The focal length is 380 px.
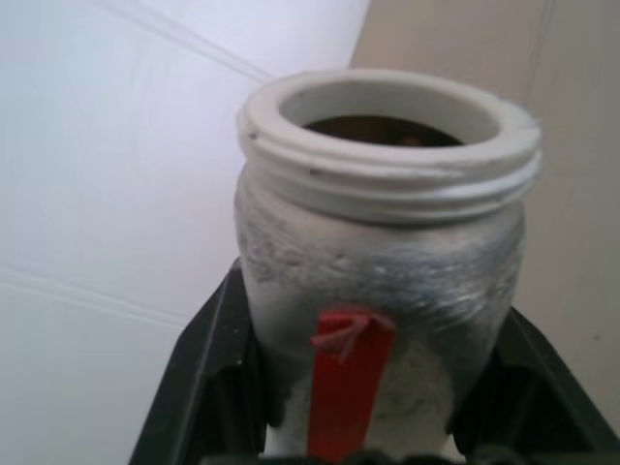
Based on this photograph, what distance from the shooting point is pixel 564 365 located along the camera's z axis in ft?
0.205

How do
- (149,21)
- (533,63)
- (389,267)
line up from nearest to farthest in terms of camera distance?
1. (389,267)
2. (533,63)
3. (149,21)

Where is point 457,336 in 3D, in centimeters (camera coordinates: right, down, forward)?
(2.2, 1.5, 5.6)

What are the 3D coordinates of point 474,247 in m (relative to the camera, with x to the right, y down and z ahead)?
(0.023, 0.002, 0.053)

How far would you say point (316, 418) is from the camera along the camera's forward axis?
62mm

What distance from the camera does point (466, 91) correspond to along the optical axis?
0.199 ft

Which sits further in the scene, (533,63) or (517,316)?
(533,63)

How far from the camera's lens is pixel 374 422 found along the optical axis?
2.44 inches

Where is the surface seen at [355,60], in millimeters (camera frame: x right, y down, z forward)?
(77, -311, 679)

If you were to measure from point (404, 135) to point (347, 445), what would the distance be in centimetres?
5.5

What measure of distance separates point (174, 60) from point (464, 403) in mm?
639

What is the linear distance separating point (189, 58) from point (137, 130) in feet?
0.490

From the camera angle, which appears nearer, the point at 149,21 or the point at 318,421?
the point at 318,421

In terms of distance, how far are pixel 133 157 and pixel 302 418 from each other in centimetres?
55.7

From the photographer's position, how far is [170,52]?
0.570 metres

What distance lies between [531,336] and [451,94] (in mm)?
44

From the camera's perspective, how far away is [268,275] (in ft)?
0.186

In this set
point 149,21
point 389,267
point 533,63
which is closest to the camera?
point 389,267

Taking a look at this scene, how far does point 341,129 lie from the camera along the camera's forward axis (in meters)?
0.066

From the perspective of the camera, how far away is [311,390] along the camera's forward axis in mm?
59

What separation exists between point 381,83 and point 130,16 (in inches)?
22.59

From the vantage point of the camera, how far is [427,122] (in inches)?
2.53
